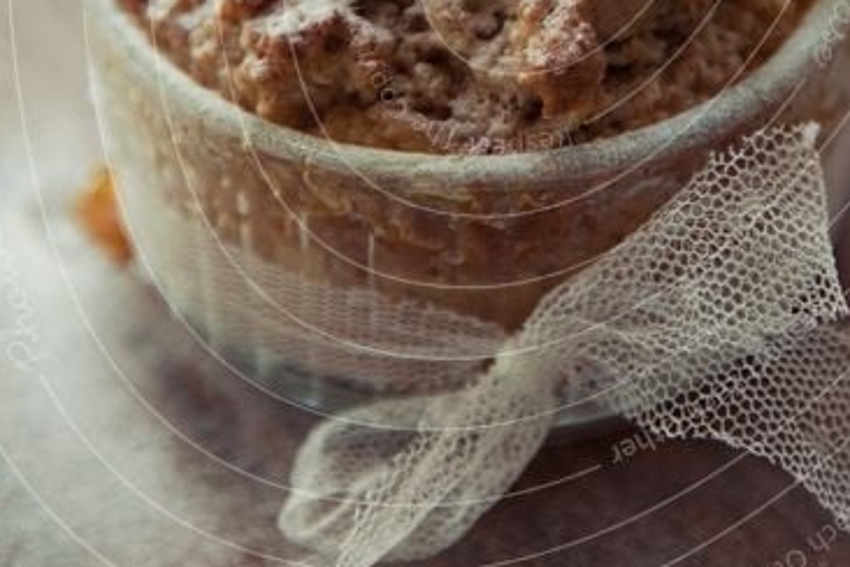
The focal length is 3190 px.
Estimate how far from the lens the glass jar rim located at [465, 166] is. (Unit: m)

~0.328 meters.

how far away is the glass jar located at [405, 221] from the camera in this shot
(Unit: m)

~0.332 meters.

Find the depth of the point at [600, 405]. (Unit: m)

~0.354 meters.

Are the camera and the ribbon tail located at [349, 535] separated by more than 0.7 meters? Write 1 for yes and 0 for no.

0

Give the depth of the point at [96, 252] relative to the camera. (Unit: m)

~0.379 meters.

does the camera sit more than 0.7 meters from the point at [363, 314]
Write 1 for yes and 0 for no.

0

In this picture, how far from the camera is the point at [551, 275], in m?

~0.339 meters.

